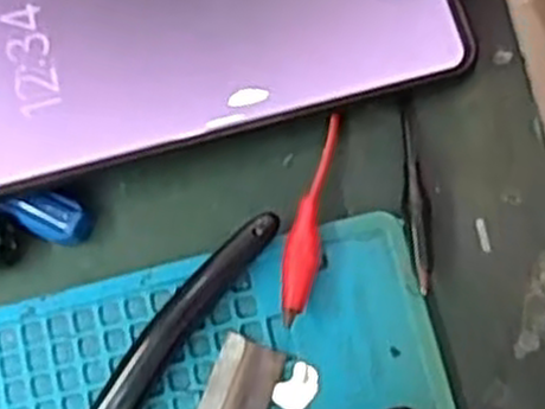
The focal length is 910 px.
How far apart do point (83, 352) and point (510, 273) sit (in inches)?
5.03

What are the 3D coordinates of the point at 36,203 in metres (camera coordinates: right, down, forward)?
(-0.071, 0.000, 0.273)

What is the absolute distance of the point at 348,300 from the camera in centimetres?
26.7

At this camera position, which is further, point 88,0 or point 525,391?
point 88,0

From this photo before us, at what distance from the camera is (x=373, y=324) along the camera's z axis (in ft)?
0.87

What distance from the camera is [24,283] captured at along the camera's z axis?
278mm

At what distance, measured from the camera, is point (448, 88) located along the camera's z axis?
28.3 cm

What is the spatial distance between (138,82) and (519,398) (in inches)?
5.73

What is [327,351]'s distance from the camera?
26.2cm

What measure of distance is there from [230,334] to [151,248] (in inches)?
1.47

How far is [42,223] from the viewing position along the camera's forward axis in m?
0.27

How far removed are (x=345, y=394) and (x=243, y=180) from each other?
73 millimetres

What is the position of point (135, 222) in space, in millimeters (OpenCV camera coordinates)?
(-42, 6, 281)

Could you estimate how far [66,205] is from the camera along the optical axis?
10.73 inches

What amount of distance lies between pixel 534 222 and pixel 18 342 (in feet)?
0.52

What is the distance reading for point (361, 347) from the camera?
0.861 feet

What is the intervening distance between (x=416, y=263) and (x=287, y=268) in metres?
0.04

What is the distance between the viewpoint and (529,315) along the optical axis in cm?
26.3

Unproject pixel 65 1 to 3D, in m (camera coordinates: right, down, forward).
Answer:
(-0.063, -0.062, 0.283)
